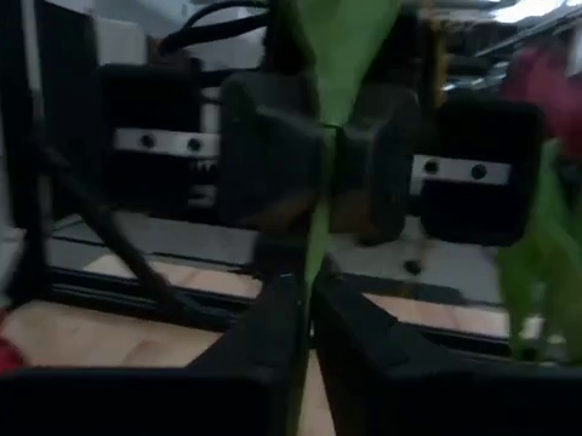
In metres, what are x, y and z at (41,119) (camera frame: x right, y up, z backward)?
(-0.327, 0.129, -0.493)

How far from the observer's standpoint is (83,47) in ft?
9.695

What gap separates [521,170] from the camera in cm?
16.5

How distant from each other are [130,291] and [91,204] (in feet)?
0.469

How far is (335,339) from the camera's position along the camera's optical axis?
0.278 feet

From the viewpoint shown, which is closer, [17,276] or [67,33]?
[17,276]

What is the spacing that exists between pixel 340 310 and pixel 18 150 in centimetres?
55.7

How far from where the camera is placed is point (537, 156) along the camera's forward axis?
0.162 meters

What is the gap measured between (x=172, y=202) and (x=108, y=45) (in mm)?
3796

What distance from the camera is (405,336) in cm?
6.9

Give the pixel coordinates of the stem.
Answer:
[317, 230]

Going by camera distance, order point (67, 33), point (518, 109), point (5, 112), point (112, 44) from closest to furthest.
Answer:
point (518, 109) < point (5, 112) < point (67, 33) < point (112, 44)

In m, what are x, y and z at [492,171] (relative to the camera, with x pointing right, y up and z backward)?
(0.084, 0.019, -0.168)

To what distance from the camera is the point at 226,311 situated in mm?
536

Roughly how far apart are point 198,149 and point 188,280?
51.9 cm

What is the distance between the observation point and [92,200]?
1.669ft

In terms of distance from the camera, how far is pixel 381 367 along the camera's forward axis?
6.2 cm

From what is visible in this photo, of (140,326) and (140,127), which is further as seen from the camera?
(140,326)
